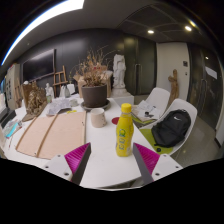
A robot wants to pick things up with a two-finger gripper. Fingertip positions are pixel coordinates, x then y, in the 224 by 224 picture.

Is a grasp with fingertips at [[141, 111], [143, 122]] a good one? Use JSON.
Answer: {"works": false, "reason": "misses"}

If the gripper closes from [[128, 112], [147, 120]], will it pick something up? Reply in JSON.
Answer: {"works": false, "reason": "finger_hits_object"}

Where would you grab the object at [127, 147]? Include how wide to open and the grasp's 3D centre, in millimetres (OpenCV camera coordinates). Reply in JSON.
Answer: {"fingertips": [[116, 113], [134, 116]], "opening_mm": 57, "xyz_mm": [41, 9, 265]}

